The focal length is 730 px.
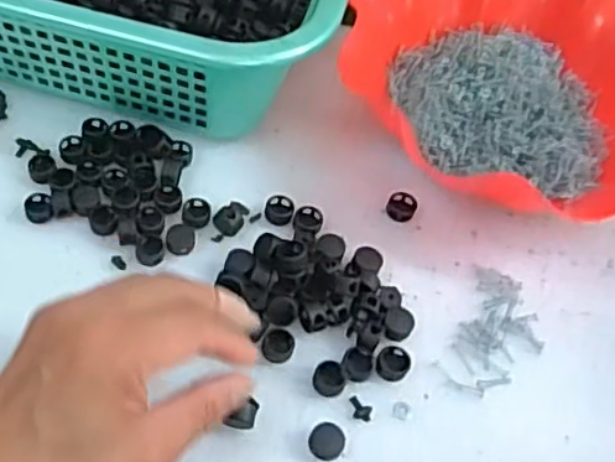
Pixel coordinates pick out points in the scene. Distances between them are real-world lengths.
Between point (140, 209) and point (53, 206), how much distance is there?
5.1 cm

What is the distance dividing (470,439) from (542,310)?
0.09 meters

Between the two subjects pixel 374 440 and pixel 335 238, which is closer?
pixel 374 440

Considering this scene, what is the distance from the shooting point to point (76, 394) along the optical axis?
0.844 feet

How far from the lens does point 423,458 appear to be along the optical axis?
0.38 m

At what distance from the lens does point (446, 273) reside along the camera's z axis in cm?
44.7

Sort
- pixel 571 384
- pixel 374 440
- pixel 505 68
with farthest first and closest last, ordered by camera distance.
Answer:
pixel 505 68
pixel 571 384
pixel 374 440

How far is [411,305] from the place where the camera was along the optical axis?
0.43 m

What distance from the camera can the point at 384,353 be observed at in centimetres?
40.1

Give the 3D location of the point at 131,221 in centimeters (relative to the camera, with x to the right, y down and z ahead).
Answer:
(-10.2, -0.6, 41.4)

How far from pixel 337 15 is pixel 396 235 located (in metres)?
0.14

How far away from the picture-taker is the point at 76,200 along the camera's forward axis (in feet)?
1.37

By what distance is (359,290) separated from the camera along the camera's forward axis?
1.347ft

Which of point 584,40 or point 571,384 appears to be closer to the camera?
point 571,384

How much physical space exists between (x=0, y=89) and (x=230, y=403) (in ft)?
0.93

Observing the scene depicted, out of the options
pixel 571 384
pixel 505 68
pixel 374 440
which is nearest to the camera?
pixel 374 440

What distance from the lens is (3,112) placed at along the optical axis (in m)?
0.46

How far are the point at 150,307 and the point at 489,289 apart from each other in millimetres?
229

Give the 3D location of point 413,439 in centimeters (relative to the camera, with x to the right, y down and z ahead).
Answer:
(5.2, 10.6, 38.7)

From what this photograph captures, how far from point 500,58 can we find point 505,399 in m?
0.23

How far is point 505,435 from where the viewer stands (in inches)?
15.66

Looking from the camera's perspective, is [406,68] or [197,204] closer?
[197,204]

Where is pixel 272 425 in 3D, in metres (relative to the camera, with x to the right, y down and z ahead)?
(-0.018, 0.098, 0.375)
